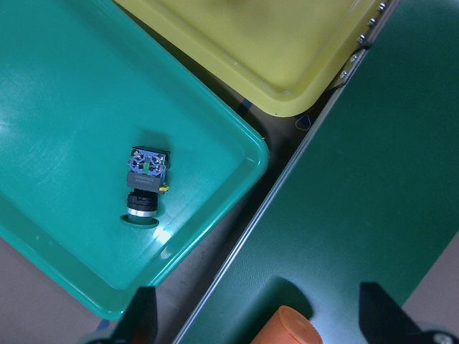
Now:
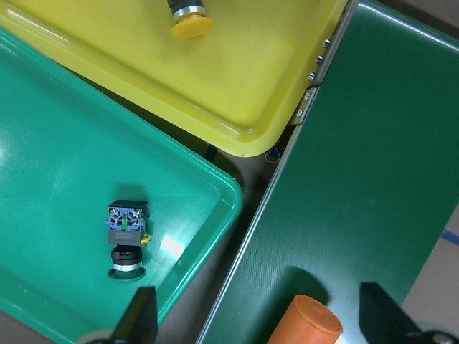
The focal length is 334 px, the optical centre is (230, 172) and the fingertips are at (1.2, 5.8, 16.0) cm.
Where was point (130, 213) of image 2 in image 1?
[153, 158]
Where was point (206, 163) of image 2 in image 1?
[239, 118]
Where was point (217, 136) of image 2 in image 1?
[253, 90]
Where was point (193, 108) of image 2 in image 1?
[231, 61]
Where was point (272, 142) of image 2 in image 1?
[306, 106]
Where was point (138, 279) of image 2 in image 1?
[150, 226]
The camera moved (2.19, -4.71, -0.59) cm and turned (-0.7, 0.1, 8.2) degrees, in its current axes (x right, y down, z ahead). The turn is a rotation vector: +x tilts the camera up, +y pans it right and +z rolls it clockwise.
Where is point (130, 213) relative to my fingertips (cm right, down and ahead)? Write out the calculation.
In image 1: (153, 158)
Lens distortion: small
With the camera's turn undone = (153, 158) rotated by (0.7, -0.1, -8.2) degrees = (151, 165)
Shift in y = 165 - 213 = -48 px
Pixels from centre = 165 - 172 = -7 px
Depth = (focal length * move down - pixels from centre * move ahead) / shift = (334 * (-4.71) - (-7) * (-0.59)) / (-48) = (-1573.14 - 4.13) / (-48) = -1577.27 / (-48) = 32.9 cm
Right of the camera = (x - centre x) * depth / focal length = (130 - 230) * 32.9 / 334 = -9.9 cm
Down from the camera = (y - centre y) * depth / focal length = (213 - 172) * 32.9 / 334 = 4.0 cm
Offset = (right, down, depth) - fingertips = (-9.9, 4.0, 32.9) - (1.2, 5.8, 16.0) = (-11.1, -1.8, 16.9) cm
Between the fingers? no
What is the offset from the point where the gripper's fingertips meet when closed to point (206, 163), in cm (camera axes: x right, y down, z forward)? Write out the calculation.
In image 1: (239, 118)
Lens distortion: small
With the camera's turn undone = (239, 118) rotated by (0.7, -0.1, -8.2) degrees = (230, 113)
Shift in y = 113 - 163 = -50 px
Pixels from centre = 113 - 172 = -59 px
Depth = (focal length * move down - pixels from centre * move ahead) / shift = (334 * (-4.71) - (-59) * (-0.59)) / (-50) = (-1573.14 - 34.81) / (-50) = -1607.95 / (-50) = 32.2 cm
Right of the camera = (x - centre x) * depth / focal length = (206 - 230) * 32.2 / 334 = -2.3 cm
Down from the camera = (y - centre y) * depth / focal length = (163 - 172) * 32.2 / 334 = -0.9 cm
Offset = (right, down, depth) - fingertips = (-2.3, -0.9, 32.2) - (1.2, 5.8, 16.0) = (-3.5, -6.7, 16.2) cm
Between the fingers? no
